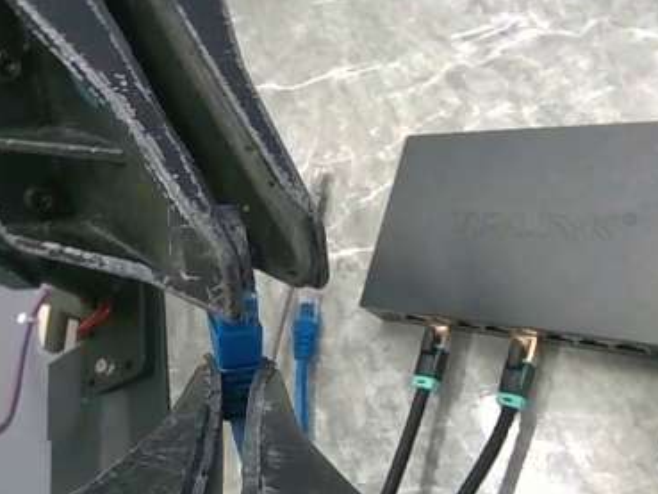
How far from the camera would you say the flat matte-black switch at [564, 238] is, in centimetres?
about 32.1 cm
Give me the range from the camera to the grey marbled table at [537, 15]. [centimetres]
about 40.9 cm
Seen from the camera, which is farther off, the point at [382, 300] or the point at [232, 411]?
the point at [382, 300]
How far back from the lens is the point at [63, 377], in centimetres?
about 52.7 cm
